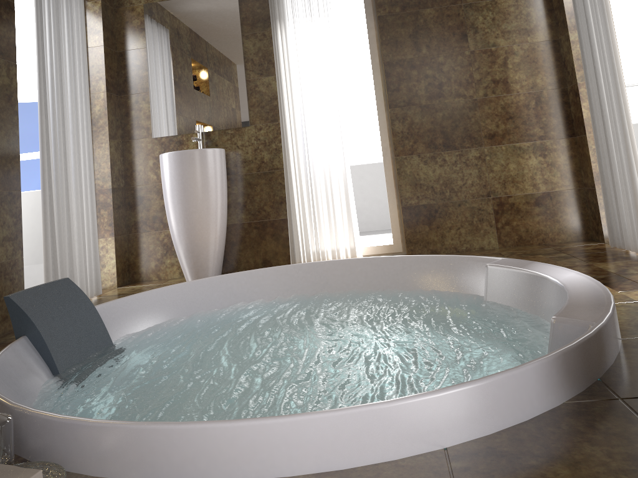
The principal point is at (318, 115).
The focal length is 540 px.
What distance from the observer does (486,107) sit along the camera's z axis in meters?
3.89

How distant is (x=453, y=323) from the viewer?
5.75 feet

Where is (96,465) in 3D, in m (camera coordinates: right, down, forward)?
(-0.37, 0.59, 0.91)

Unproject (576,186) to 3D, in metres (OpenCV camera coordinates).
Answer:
(1.80, 0.50, 3.75)

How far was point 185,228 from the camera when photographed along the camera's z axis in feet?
11.9

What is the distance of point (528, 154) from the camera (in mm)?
3814

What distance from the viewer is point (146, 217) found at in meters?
4.08

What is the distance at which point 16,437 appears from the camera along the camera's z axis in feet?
3.37

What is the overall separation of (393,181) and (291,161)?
2.52 feet

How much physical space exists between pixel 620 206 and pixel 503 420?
8.45 ft

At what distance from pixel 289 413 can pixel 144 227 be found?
3.15 meters

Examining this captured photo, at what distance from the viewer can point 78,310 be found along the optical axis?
1.88 metres

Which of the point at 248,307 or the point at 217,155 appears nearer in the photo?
the point at 248,307

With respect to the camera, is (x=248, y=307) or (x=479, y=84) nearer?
(x=248, y=307)

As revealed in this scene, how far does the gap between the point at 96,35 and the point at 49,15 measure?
76 centimetres

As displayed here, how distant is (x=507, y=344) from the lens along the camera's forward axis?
150cm

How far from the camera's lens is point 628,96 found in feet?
11.5

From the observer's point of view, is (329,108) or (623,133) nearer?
(623,133)

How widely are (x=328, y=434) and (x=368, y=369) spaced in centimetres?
60

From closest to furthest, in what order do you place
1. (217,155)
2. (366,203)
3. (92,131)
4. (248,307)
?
(248,307)
(217,155)
(92,131)
(366,203)

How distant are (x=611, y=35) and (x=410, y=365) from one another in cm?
235

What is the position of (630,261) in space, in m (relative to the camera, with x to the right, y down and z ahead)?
(1.64, 0.77, 2.84)

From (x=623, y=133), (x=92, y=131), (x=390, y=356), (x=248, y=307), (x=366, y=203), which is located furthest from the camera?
(x=366, y=203)
